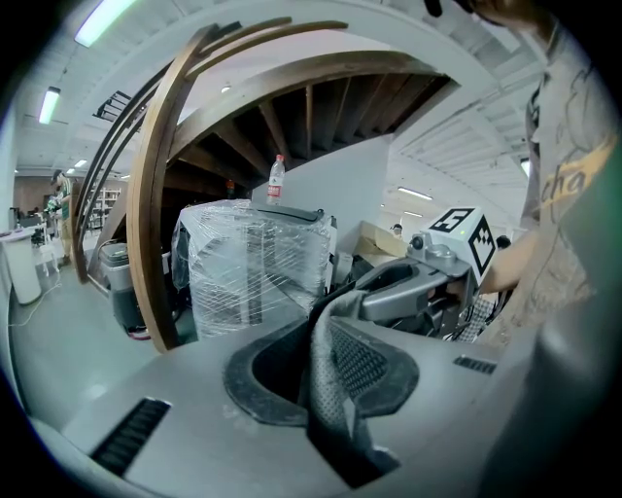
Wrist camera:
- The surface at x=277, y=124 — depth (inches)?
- About 33.9 in
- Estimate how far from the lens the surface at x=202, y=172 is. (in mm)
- About 930 mm
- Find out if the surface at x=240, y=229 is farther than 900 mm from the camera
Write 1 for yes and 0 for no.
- 0
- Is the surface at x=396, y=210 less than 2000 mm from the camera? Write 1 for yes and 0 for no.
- 0
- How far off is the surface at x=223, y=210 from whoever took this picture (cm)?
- About 50.1 cm
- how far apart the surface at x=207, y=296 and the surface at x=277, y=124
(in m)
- About 1.171 m
